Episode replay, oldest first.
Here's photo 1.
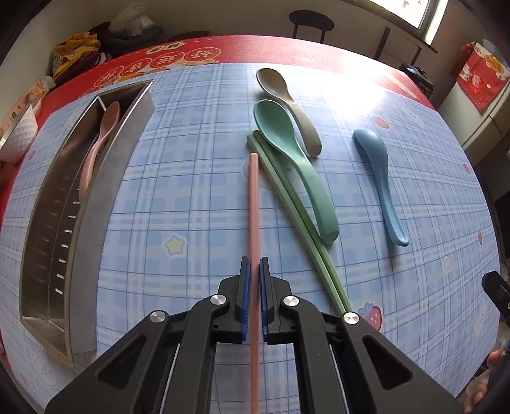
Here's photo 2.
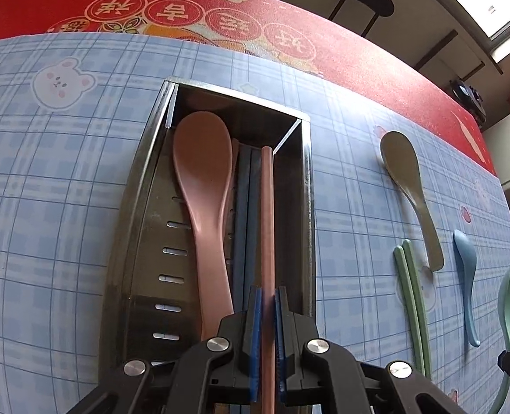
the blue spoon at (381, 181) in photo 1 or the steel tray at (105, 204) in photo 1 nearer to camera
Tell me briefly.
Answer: It looks like the steel tray is nearer.
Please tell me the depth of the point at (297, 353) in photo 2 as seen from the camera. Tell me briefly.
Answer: Around 0.078 m.
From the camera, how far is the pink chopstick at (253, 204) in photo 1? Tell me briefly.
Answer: That's 0.147 m.
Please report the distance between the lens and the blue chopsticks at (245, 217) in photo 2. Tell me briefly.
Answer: Its depth is about 0.167 m.
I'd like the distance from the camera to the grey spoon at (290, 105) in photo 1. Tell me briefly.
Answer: I'd estimate 0.178 m.
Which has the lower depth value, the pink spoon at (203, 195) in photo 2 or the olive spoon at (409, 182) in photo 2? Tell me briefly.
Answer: Looks like the pink spoon.
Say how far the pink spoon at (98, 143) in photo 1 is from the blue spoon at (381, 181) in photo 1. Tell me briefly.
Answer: Estimated: 0.294 m.
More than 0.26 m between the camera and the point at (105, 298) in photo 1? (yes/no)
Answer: no
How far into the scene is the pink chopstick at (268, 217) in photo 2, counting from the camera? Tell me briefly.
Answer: Roughly 0.134 m.
